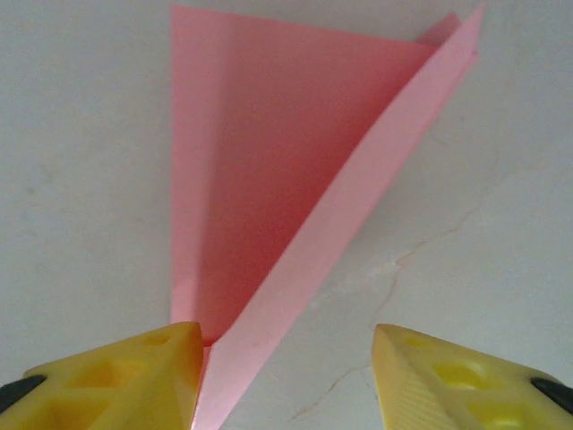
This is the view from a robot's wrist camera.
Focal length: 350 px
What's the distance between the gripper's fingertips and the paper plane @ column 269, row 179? roughly 1.9 inches
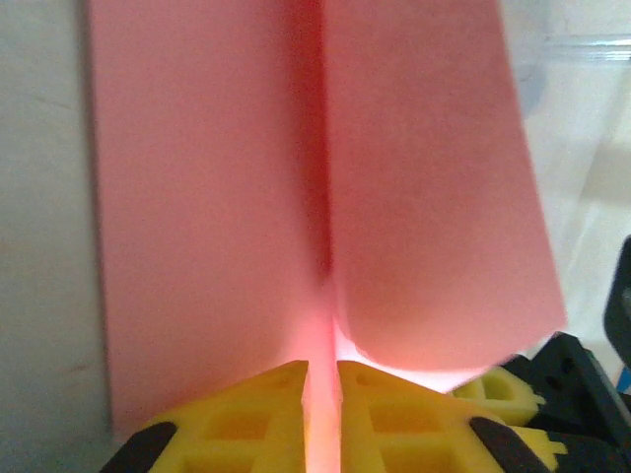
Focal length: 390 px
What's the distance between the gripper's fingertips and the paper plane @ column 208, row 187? roughly 2.2 inches
